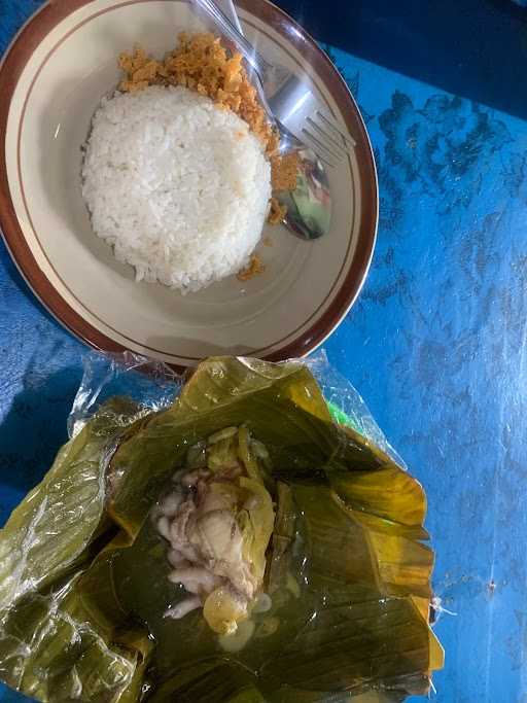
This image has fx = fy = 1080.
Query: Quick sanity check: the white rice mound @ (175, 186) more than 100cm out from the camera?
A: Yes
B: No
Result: B
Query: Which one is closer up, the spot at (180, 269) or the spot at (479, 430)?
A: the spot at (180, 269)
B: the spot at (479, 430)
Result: A
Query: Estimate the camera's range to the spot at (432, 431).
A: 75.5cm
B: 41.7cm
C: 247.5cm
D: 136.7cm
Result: A
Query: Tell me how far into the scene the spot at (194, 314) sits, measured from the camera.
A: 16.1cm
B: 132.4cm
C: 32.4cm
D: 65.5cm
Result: D
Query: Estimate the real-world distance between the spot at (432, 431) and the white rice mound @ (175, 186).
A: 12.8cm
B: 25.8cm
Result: B
